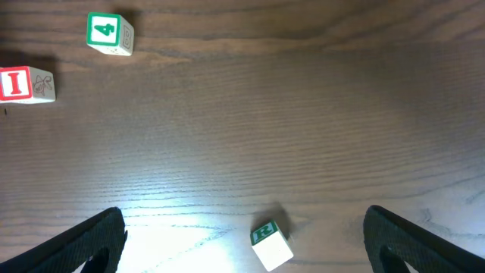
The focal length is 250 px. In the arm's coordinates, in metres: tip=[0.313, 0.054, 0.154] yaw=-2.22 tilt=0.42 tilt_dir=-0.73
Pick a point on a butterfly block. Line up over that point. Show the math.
Butterfly block: at (26, 82)
Spot straight below the gripper: (235, 167)
Error right in the image ≈ -0.191 m
Error up in the image ≈ 0.081 m
Image right, in the arm's axes = (cos(yaw), sin(yaw)) = (cos(-2.22), sin(-2.22)) = (-0.605, -0.797)
Image up, in the arm's axes = (-sin(yaw), cos(yaw)) = (0.797, -0.605)
Move = error right · image right + error up · image up = -0.191 · (-0.605, -0.797) + 0.081 · (0.797, -0.605) = (0.180, 0.103) m
Target = tip + move = (0.313, 0.054) + (0.180, 0.103) = (0.493, 0.157) m
Length of the move = √(0.180² + 0.103²) = 0.207 m
Lined up already (within 0.02 m)? 0.207 ≥ 0.02, so no
